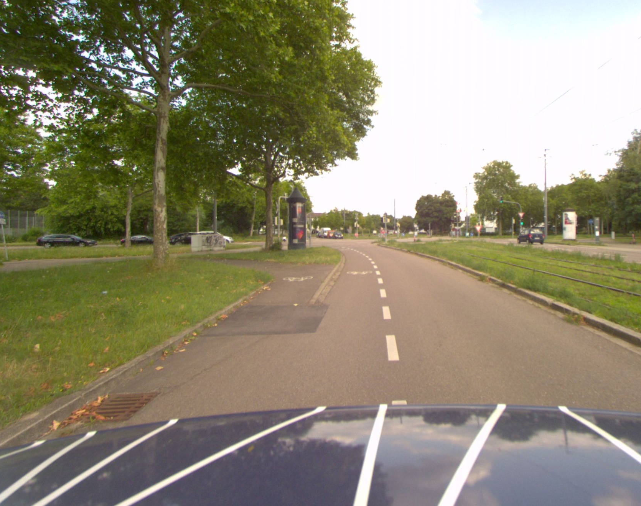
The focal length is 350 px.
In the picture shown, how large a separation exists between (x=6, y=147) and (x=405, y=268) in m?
35.7

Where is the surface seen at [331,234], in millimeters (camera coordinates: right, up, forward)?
(3274, 4140, 79516)

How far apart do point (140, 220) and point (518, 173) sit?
7470 centimetres

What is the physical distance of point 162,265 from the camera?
39.8 feet

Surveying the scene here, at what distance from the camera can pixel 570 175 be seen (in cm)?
5667

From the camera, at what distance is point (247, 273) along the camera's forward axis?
12426 mm

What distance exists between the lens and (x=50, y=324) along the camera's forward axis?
6.55 metres

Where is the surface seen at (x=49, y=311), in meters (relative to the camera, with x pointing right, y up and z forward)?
(-4.68, -1.02, 7.33)

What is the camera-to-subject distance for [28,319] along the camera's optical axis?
6819 millimetres

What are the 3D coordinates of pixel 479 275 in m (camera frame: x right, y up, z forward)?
(5.15, -0.72, 10.51)

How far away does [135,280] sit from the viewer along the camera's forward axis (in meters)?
11.1

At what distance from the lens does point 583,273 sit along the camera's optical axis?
1074cm

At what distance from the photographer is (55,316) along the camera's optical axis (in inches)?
277

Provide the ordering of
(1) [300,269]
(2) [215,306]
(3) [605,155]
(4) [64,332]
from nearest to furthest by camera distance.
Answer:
(4) [64,332], (2) [215,306], (1) [300,269], (3) [605,155]

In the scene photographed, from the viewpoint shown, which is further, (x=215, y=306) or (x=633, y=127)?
(x=633, y=127)

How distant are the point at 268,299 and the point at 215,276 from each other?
3442 millimetres

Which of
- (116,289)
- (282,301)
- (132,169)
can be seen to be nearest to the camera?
(282,301)

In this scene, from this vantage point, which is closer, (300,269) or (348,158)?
(300,269)

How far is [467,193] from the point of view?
7299cm

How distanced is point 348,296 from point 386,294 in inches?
37.3

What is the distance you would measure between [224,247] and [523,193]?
67.5m

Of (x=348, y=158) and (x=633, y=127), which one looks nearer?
(x=348, y=158)

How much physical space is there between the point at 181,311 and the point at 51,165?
3589 centimetres
